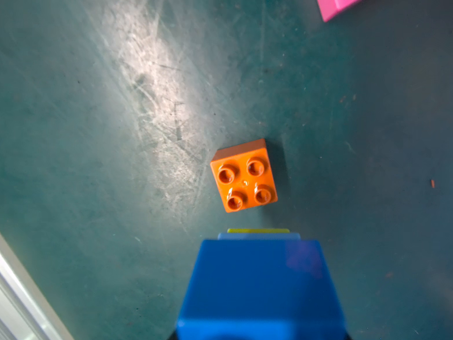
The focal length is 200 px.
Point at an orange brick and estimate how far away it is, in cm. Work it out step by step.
Location: (240, 163)
Edges: (216, 183), (271, 169)
Apparent size = √((271 - 216)² + (183 - 169)²) = 57 px
Physical size ≈ 3.1 cm
Distance = focal length × physical size / apparent size = 200 × 3.1 / 57 = 10.9 cm
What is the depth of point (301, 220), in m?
0.139
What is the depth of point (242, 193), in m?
0.114
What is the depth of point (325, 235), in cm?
14.4
